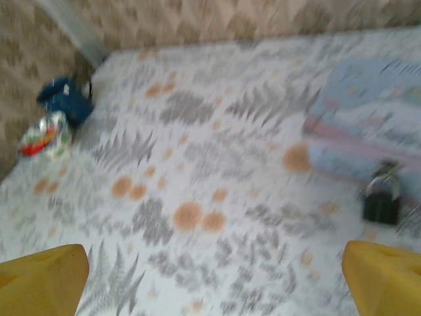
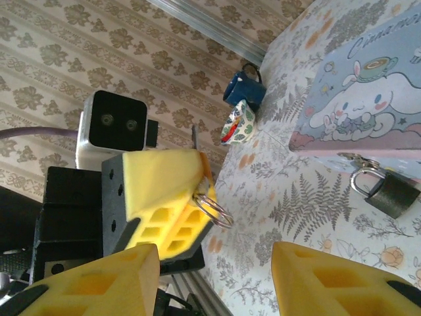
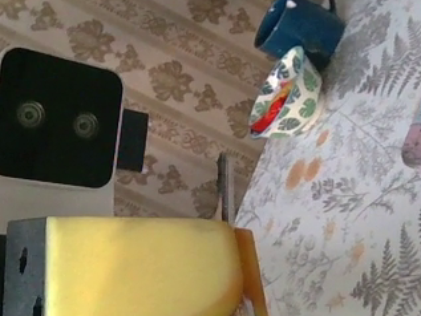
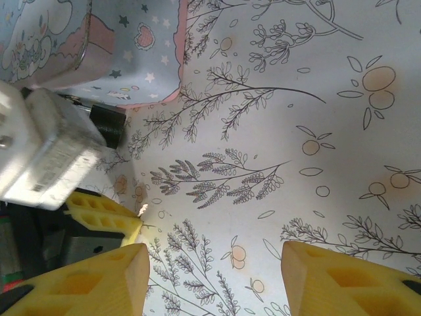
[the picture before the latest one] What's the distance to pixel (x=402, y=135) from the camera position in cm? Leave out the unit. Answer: 43.3
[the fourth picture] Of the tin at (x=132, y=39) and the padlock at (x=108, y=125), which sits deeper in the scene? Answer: padlock
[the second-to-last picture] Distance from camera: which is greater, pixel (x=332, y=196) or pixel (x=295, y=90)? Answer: pixel (x=295, y=90)
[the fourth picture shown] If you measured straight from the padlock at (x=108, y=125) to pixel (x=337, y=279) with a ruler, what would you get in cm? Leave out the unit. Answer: 19.8
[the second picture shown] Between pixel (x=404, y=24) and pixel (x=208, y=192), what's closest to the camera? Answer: pixel (x=208, y=192)
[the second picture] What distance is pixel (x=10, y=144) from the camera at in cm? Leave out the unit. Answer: 67.1
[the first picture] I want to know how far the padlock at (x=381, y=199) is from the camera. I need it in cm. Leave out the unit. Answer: 25.4
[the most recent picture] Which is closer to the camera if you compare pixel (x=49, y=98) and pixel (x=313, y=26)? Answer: pixel (x=49, y=98)
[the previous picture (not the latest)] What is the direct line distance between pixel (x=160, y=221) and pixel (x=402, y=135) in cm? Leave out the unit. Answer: 38.0
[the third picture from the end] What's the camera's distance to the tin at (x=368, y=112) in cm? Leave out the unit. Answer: 20.6
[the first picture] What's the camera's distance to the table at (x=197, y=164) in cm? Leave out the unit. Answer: 40.1
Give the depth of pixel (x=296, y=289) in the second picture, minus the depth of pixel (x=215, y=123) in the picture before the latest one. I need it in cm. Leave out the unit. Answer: -75.4
